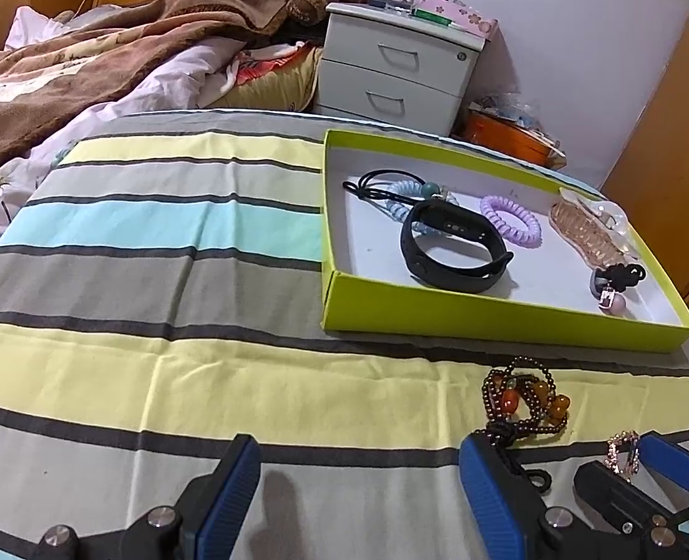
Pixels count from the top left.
Judging from the image, how far is the spot at pixel column 515, row 424 from the spot at pixel column 609, row 306, in mm? A rough figure will do. Answer in JSON.
Answer:
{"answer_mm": 139}
How far does the camera sit from the spot at pixel column 609, row 306, in mm? A rough figure will do. Answer in JSON.
Answer:
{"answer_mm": 218}
What distance is the spot at pixel column 553, row 151 from the camera at, in mm? A rough figure will do. Answer in JSON.
Answer:
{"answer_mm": 1064}
I'd like the distance from the camera to the spot at pixel column 606, row 334. [mm] A rough figure will do. Answer in JSON.
Answer:
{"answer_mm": 185}
camera to the spot at pixel column 537, row 280 distance pls
[mm] A rough figure will do. Answer in JSON.
Answer:
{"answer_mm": 229}
What's the camera depth reading for the spot at pixel column 515, row 424, in mm? A rough figure will do. Answer in JSON.
Answer:
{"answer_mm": 145}
